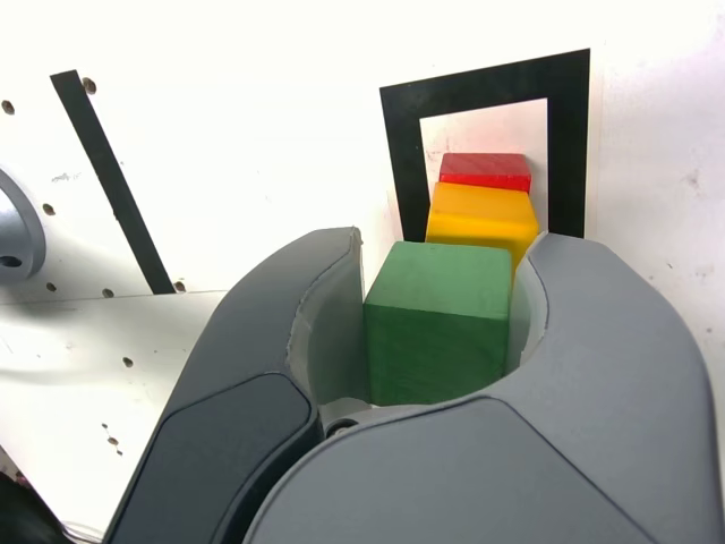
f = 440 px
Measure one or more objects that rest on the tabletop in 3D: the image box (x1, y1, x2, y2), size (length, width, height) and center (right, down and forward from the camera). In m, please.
red block: [438, 153, 531, 193], [0.039, 0.008, 0.041], [0.058, -0.051, 0.211] m

